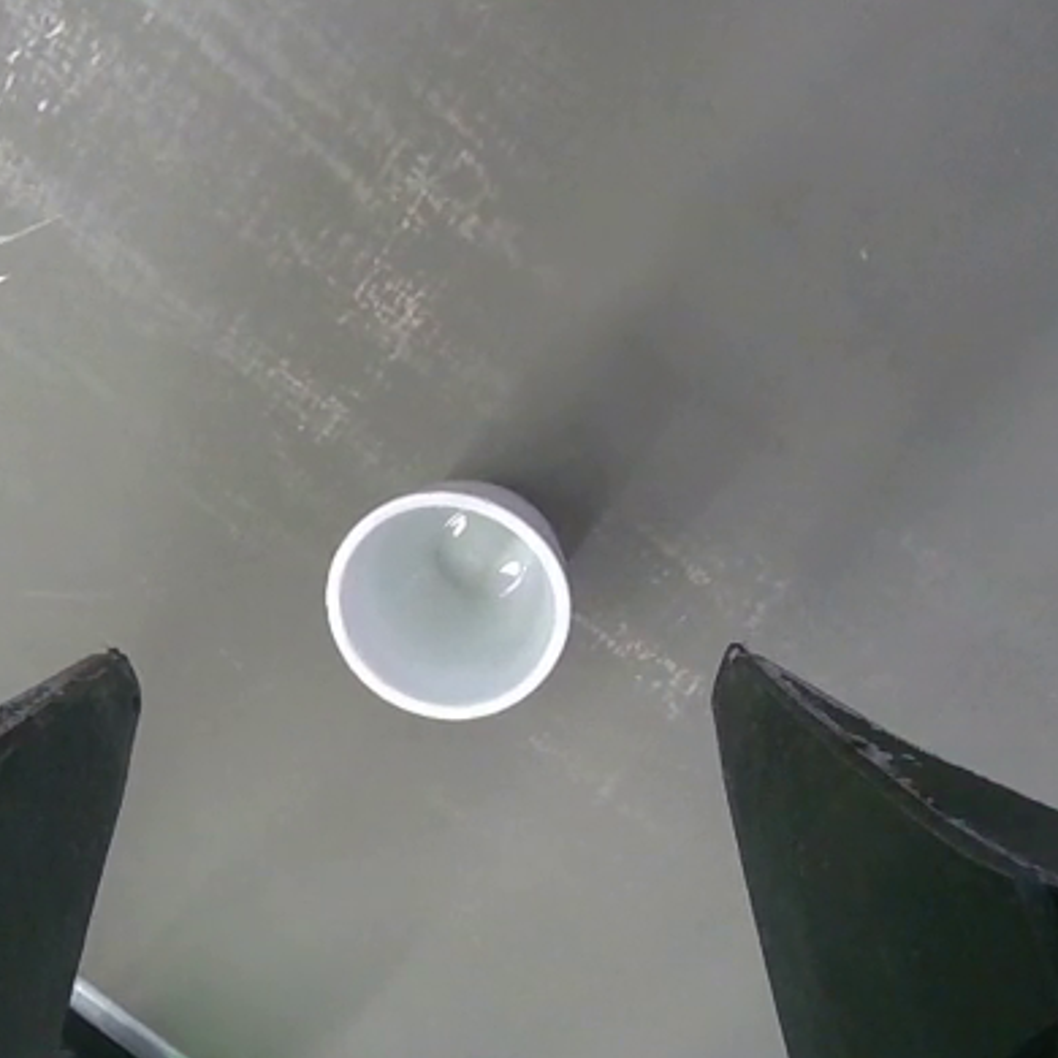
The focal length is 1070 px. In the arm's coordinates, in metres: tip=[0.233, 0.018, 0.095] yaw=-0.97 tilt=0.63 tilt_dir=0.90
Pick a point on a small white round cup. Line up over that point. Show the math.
Small white round cup: pixel (446, 598)
Where the gripper would land: (512, 527)
Offset right in the image ~ -0.014 m
Offset up in the image ~ -0.017 m
Image right, in the arm's axes = (cos(yaw), sin(yaw)) = (cos(-0.97), sin(-0.97)) = (0.565, -0.825)
Image up, in the arm's axes = (-sin(yaw), cos(yaw)) = (0.825, 0.565)
Move = offset right * image right + offset up * image up = -0.014 * (0.565, -0.825) + (-0.017) * (0.825, 0.565) = (-0.022, 0.002) m
New position = tip + move = (0.233, 0.018) + (-0.022, 0.002) = (0.211, 0.020) m
Length of the move = sqrt((-0.022)**2 + 0.002**2) = 0.022 m
Lined up before moving (within 0.02 m)? 0.022 >= 0.02, so no
